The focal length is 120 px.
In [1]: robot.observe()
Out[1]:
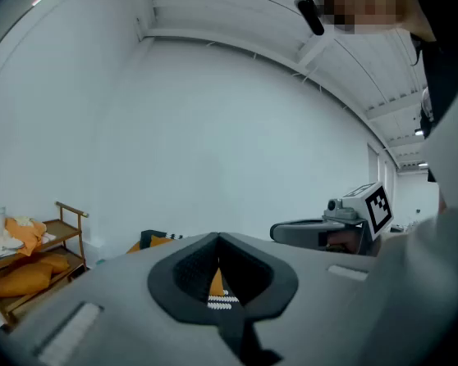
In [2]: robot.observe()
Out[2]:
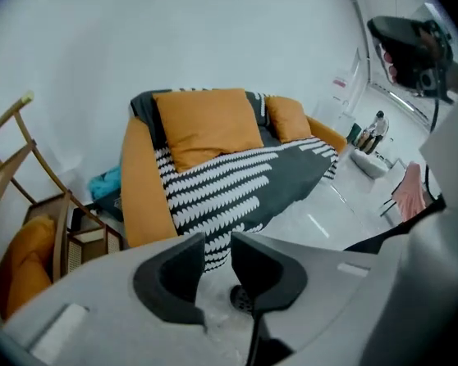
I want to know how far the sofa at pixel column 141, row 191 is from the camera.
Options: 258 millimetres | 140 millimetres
258 millimetres
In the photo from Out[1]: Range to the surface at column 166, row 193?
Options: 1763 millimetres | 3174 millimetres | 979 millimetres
979 millimetres
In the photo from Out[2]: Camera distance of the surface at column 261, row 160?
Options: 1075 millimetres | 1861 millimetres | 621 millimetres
621 millimetres
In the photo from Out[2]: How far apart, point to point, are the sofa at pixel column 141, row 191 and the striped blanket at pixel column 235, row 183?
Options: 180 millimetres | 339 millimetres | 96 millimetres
339 millimetres
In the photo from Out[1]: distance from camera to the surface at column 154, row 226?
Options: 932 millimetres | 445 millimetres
932 millimetres
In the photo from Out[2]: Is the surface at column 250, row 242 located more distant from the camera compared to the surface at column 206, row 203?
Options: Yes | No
No
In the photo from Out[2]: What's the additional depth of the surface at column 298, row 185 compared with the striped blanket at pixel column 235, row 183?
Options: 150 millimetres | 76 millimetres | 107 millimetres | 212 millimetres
107 millimetres
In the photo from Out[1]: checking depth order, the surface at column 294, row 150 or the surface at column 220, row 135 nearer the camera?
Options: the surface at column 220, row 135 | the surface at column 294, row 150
the surface at column 220, row 135
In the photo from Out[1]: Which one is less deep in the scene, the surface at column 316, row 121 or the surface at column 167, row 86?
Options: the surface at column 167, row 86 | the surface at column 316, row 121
the surface at column 167, row 86
